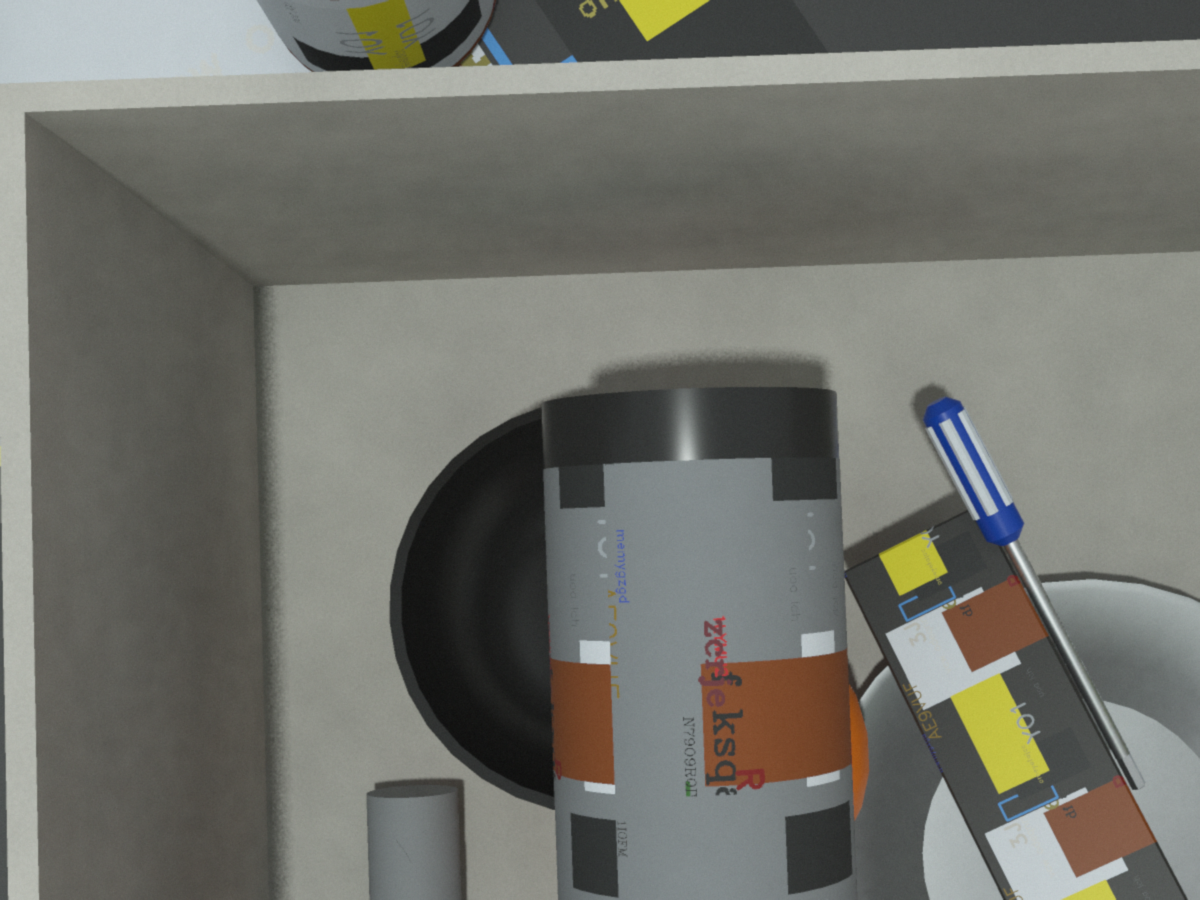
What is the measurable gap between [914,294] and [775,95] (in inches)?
8.62

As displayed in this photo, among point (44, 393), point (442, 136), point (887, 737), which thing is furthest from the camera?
point (887, 737)

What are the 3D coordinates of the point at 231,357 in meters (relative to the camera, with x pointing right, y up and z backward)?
(-0.108, 0.027, -0.507)

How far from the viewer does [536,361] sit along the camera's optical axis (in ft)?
1.78

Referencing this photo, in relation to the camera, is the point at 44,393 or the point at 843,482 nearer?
the point at 44,393

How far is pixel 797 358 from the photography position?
543mm

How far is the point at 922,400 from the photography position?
1.779 ft

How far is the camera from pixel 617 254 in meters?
0.51

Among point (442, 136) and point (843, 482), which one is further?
point (843, 482)

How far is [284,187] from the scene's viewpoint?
0.40 meters

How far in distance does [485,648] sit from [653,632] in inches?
4.21

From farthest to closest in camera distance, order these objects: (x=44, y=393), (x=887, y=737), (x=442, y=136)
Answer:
1. (x=887, y=737)
2. (x=442, y=136)
3. (x=44, y=393)

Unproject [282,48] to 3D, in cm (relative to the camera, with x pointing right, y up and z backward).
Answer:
(-10.1, 12.8, -55.2)

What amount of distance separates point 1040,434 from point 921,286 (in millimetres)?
59

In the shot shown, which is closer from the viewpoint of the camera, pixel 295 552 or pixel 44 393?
pixel 44 393

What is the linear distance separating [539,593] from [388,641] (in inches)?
3.53

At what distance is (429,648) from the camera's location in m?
0.45

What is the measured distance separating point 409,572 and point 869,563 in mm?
131

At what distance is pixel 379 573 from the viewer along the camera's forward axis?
539 mm

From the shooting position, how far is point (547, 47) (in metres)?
0.55

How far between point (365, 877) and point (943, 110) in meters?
0.30

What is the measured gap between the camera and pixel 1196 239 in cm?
52.2

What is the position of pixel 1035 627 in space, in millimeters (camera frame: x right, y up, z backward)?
(118, -48, -470)
